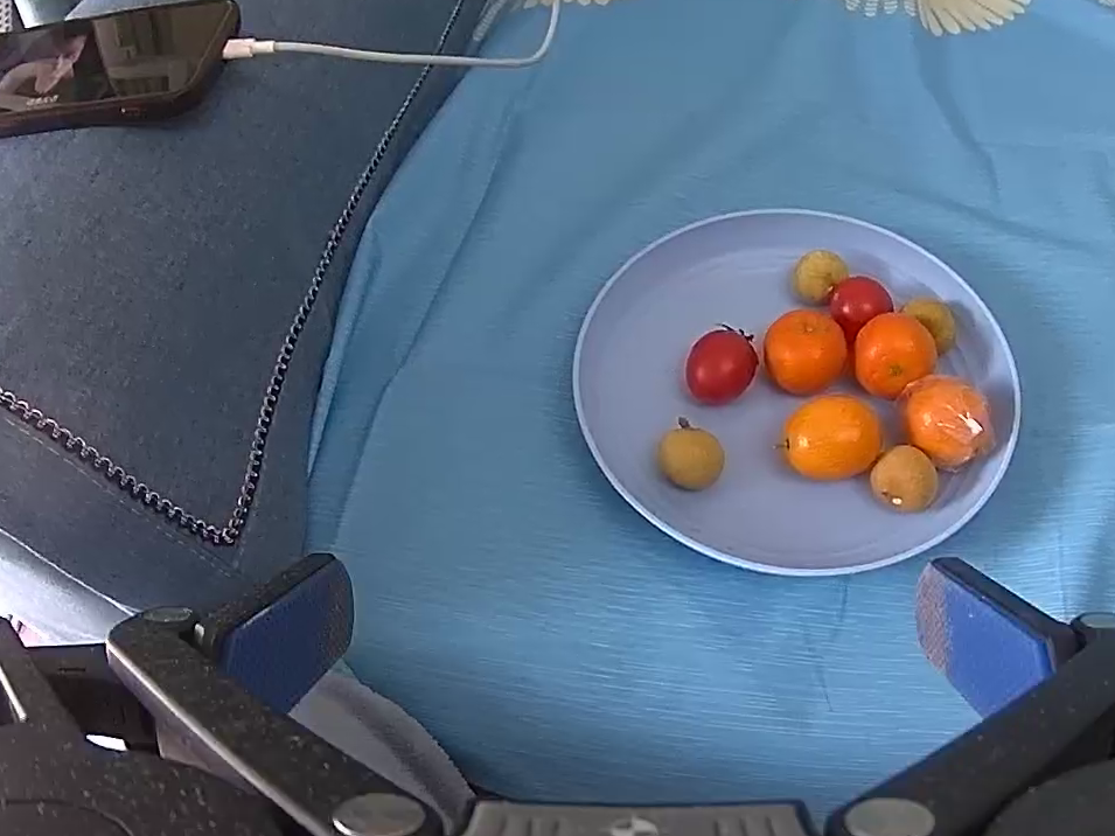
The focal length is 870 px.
> If the arm must grab whichever item is horizontally nearer the left edge of the image, which does it take, the golden-brown round fruit near (900,478) or the charging phone near (123,67)?
the charging phone
> Which sits closer to the frame's right border: the charging phone near (123,67) or the golden-brown round fruit near (900,478)?
the golden-brown round fruit
